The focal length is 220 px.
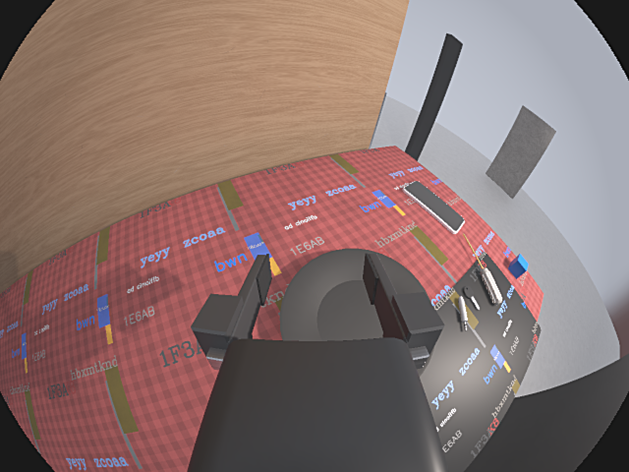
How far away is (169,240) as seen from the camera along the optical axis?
0.274m

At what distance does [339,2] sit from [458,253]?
561 millimetres

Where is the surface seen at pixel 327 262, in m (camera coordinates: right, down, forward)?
(0.017, 0.032, 0.270)

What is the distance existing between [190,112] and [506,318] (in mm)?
679

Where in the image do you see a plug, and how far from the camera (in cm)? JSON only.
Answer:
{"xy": [462, 312], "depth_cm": 24.9}

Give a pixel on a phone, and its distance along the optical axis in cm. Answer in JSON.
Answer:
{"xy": [434, 206], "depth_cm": 39.6}

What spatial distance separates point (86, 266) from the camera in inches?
8.34

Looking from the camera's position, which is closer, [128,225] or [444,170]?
[128,225]

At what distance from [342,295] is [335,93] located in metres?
0.470

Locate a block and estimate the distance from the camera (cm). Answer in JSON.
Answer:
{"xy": [518, 266], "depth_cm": 30.4}

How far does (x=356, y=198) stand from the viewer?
15.10 inches

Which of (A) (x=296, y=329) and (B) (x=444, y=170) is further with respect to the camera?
(B) (x=444, y=170)

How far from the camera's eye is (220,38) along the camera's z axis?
241 millimetres

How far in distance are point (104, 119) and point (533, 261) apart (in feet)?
10.118

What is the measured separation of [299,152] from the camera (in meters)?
0.548

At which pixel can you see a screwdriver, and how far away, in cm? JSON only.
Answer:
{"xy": [487, 280], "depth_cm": 28.4}

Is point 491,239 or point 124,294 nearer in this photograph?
point 124,294

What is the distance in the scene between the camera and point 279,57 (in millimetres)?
325

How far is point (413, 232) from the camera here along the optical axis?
349 mm

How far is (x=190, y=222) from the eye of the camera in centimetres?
29.9

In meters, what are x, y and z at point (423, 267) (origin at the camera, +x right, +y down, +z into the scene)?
(0.166, 0.049, 0.303)
